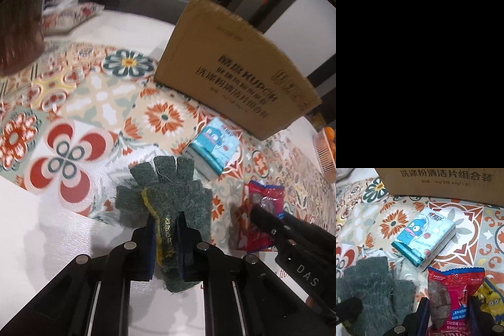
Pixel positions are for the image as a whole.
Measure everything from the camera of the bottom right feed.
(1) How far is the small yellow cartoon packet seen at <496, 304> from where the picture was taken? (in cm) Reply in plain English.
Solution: About 12.1 centimeters from the camera.
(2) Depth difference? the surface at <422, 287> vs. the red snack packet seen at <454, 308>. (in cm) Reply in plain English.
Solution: Looks like 8.3 centimeters.
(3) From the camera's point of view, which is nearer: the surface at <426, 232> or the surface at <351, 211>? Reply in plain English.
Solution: Closer: the surface at <426, 232>
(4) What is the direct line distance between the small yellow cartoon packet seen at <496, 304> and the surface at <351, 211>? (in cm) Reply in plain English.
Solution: Around 33.2 centimeters.
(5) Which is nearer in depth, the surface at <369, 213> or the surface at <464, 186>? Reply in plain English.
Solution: That would be the surface at <464, 186>.
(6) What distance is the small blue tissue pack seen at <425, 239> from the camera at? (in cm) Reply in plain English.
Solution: Approximately 17.7 centimeters.
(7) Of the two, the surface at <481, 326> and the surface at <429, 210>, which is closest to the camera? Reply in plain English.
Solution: The surface at <481, 326> is the nearer one.
